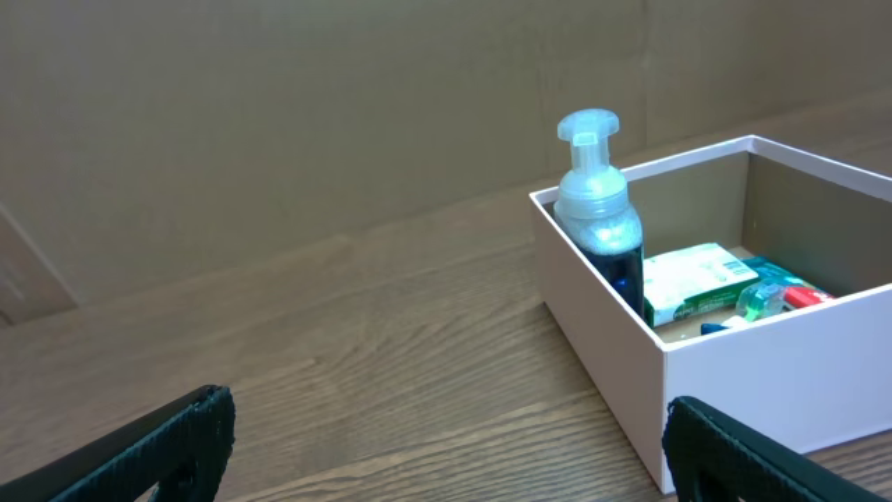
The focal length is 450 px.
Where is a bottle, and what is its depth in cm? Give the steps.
Location: (595, 215)
Opposite edges: (559, 224), (633, 208)
Size in pixels = sqrt((633 - 559)^2 + (224 - 208)^2) = 76 px
Real size ≈ 4.6 cm
Depth = focal length * real size / size in pixels = 450 * 4.6 / 76 = 27.2 cm
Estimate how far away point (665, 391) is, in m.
0.20
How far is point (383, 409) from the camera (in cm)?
32.9
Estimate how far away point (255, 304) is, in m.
0.50
